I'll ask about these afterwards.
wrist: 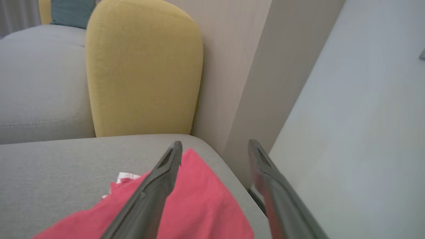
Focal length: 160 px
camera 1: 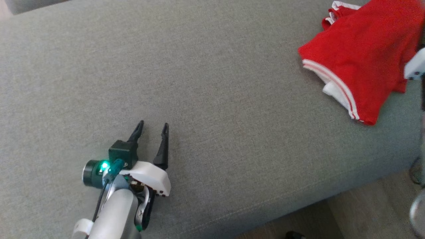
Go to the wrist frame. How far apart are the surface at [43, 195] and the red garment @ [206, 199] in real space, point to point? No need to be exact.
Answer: about 239 millimetres
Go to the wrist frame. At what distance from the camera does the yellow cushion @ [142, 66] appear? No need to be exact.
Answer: about 406 millimetres
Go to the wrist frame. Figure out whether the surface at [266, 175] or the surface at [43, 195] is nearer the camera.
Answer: the surface at [266, 175]
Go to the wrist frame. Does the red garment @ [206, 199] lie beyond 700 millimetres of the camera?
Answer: no
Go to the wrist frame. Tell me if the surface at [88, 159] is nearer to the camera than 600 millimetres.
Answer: yes
